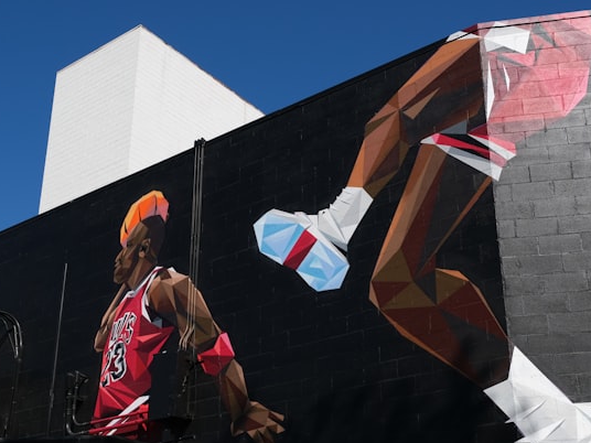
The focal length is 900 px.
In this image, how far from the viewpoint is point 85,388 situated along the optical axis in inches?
701

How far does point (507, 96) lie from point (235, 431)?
7044 mm

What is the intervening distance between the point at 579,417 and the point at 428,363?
2.35 m

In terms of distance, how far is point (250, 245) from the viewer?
54.0 feet

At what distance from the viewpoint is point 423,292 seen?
1377 centimetres

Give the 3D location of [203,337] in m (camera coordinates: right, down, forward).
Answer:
(-1.69, 2.13, 16.42)

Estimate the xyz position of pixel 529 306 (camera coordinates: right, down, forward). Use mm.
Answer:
(3274, 1196, 12588)

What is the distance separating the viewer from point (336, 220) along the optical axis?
15413mm

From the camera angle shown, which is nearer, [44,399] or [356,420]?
[356,420]

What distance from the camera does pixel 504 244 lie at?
517 inches

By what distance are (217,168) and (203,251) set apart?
5.71 ft

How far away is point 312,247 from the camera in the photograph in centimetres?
1553

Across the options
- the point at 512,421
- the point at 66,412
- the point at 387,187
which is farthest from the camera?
the point at 66,412

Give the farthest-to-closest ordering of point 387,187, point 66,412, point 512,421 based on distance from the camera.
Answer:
point 66,412
point 387,187
point 512,421

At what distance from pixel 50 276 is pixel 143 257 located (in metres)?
2.98

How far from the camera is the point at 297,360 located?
1481 centimetres

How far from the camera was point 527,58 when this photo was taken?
1423 cm

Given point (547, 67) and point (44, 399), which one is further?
point (44, 399)

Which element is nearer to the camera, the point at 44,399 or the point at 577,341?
the point at 577,341

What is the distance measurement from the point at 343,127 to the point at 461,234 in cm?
343

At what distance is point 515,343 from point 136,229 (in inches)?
354

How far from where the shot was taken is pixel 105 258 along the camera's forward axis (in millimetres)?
18861

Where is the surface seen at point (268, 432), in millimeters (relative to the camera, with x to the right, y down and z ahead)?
(-446, 3486, 14712)
